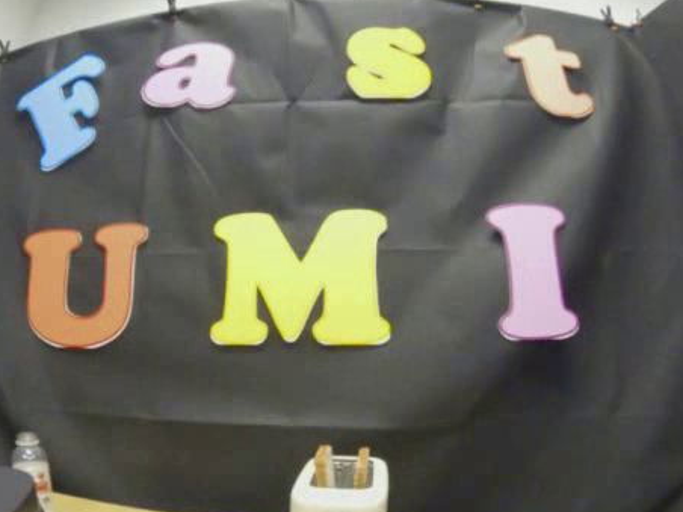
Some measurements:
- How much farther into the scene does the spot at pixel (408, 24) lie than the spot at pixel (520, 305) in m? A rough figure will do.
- 0.19 m
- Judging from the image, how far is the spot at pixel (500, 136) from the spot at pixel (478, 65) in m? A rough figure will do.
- 0.24 m
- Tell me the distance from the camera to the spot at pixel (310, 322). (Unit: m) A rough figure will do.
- 0.93 m
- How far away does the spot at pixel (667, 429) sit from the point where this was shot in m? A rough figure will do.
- 0.83 m
